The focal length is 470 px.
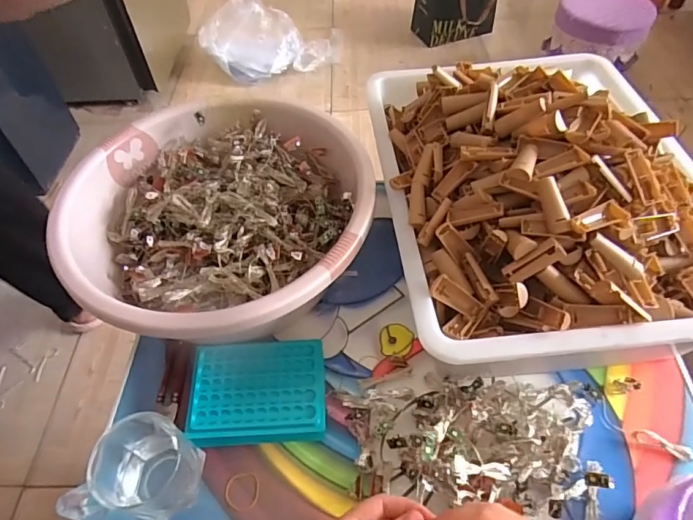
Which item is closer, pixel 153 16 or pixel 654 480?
pixel 654 480

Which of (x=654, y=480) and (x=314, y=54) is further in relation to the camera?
(x=314, y=54)

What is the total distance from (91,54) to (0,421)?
123.4 centimetres

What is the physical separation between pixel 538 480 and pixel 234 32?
172.0 cm

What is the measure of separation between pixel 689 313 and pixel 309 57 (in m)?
1.644

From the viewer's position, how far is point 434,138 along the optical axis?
1.665 ft

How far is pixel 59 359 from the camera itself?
1083 millimetres

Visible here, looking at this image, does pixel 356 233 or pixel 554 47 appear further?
pixel 554 47

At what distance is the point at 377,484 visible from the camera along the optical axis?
43.4 centimetres

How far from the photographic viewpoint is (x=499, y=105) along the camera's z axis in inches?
19.15

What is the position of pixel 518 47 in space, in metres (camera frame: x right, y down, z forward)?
(0.677, -0.841, 1.875)

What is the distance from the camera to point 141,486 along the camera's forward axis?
1.390ft

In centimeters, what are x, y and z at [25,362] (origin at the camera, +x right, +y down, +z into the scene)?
(-73.7, 23.4, 107.0)

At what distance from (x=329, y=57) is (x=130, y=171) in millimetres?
1408

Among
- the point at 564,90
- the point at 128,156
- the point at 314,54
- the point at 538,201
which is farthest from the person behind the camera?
the point at 314,54

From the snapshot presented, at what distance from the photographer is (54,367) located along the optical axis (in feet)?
3.508

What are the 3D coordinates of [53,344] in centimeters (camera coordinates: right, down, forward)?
(-69.8, 20.1, 111.2)

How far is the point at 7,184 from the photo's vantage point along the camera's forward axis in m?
0.988

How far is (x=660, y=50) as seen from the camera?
1.783 m

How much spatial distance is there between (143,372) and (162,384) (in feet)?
0.093

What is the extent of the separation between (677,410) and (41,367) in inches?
46.58

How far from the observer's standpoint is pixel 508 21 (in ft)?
6.731

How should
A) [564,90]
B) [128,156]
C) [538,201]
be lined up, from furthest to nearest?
1. [128,156]
2. [564,90]
3. [538,201]
